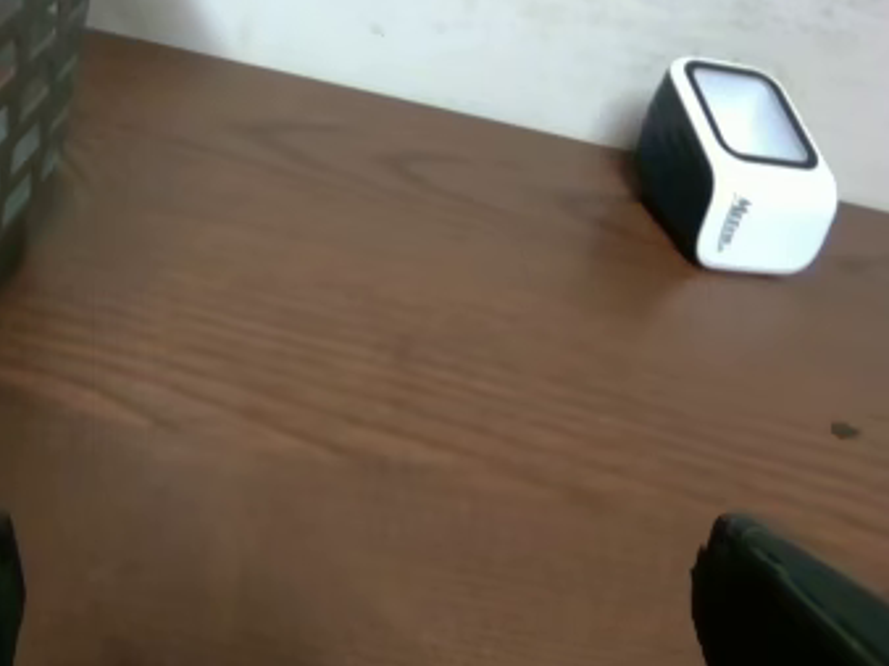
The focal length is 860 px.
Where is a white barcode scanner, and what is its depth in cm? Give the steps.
Position in the image: (735, 177)
Edge pixels: (637, 149), (835, 189)
Apparent size = √((835 − 637)² + (189 − 149)²) = 202 px
True size ≈ 12.0 cm
Depth = focal length × true size ÷ apparent size = 860 × 12.0 ÷ 202 = 51.1 cm
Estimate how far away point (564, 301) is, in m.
0.45
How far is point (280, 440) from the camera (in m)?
0.33
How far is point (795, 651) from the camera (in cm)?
7.5
